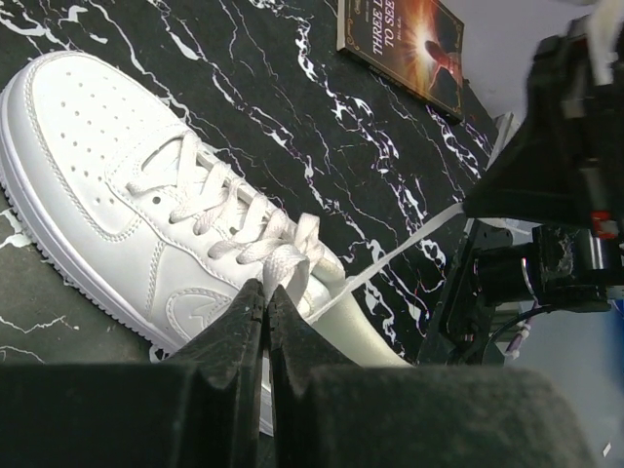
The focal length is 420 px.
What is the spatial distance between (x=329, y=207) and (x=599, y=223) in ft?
0.642

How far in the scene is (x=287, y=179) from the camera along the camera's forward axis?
35.3 cm

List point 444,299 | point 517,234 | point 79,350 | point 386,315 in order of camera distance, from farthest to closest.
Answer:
point 517,234, point 444,299, point 386,315, point 79,350

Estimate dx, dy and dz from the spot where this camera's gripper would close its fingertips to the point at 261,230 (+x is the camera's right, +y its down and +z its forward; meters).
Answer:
(-0.008, -0.021, 0.060)

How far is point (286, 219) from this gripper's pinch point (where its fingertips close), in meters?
0.067

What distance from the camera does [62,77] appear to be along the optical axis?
0.657ft

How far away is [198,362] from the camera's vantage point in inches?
2.96

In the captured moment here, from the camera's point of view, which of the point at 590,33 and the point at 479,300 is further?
the point at 479,300

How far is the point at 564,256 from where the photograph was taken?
1.346 ft

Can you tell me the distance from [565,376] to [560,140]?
0.494 metres

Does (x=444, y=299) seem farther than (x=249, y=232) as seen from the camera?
Yes

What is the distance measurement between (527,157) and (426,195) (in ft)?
0.740

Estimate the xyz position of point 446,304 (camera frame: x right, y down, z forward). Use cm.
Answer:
(14.1, 7.5, 46.0)

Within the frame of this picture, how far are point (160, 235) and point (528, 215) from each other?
228 mm

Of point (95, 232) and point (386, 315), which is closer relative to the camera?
point (95, 232)

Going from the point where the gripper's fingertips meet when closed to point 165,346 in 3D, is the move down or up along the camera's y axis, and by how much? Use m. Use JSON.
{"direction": "down", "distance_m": 0.047}

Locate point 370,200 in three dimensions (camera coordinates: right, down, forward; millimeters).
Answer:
(55, -32, 415)

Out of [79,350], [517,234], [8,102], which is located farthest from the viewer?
[517,234]

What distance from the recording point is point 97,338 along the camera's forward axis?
23.3 cm

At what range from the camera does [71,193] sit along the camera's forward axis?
197 millimetres

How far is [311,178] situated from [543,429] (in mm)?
345

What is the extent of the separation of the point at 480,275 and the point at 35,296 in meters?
0.430

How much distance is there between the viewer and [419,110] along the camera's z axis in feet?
1.665

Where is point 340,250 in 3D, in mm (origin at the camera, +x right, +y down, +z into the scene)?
(24, 14, 376)

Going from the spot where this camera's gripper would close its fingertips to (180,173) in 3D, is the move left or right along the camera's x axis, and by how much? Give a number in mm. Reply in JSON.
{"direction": "left", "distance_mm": 49}

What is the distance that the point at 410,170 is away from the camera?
18.51 inches

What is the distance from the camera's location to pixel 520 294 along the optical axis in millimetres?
458
